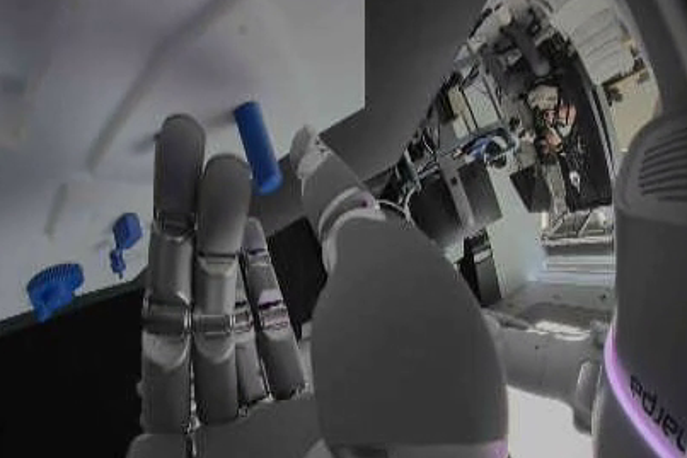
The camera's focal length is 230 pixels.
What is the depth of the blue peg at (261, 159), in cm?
11.5
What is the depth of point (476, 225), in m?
1.085
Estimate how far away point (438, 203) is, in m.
1.116
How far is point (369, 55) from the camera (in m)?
0.136
